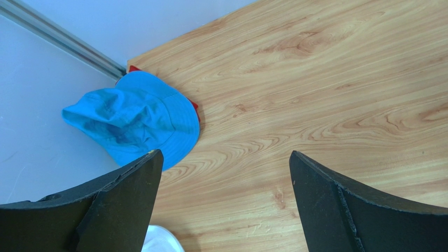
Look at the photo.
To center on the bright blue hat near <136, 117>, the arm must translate left.
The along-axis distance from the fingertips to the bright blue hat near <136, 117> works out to 19.7 centimeters.
